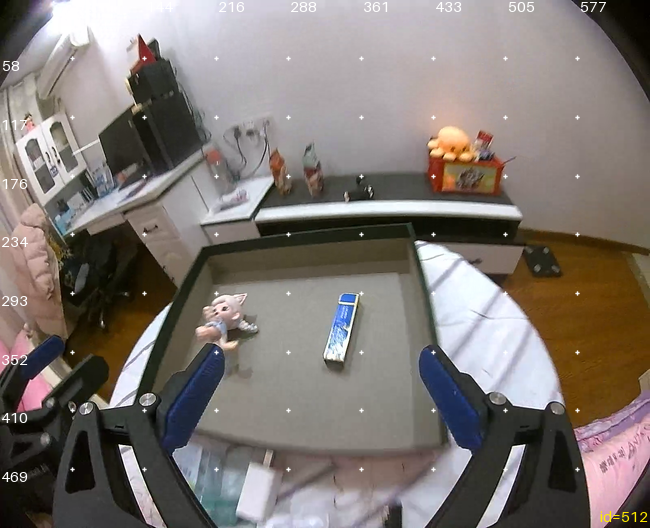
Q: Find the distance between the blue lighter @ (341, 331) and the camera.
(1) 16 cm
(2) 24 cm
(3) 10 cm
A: 2
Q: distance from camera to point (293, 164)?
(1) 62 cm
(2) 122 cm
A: 2
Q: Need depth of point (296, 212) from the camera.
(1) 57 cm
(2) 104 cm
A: 2
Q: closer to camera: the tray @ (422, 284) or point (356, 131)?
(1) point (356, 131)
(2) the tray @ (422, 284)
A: 2
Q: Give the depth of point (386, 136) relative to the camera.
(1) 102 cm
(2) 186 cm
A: 1
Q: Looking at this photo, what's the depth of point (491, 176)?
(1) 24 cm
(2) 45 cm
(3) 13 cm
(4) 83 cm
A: 4
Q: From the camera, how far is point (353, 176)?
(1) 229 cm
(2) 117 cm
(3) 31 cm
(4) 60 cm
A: 2
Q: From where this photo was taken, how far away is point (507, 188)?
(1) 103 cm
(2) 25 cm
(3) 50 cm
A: 1
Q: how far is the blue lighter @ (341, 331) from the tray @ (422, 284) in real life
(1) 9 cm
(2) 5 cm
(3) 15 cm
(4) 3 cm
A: 1
